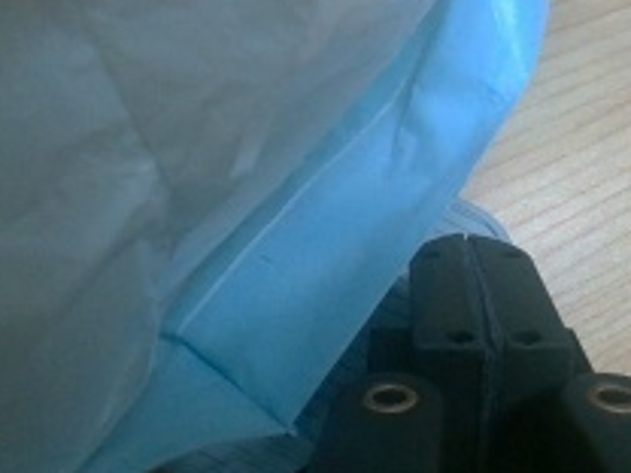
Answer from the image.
Compute the depth of the spot at (523, 286) in camera coordinates. Round it. Write numbers in words. three inches
Compute the depth of the liner bag at (338, 274) in camera coordinates. Round it. Write numbers in words. four inches
Compute the depth of the spot at (611, 380) in camera coordinates. Round it. Write numbers in words. three inches
Compute the depth of the spot at (310, 183) in camera coordinates. Round it. Write numbers in words. five inches
Compute the depth of the spot at (320, 328) in camera coordinates. Round it. Write numbers in words. four inches
Compute the depth of the spot at (559, 147) in camera coordinates. Round it. Write numbers in words. six inches
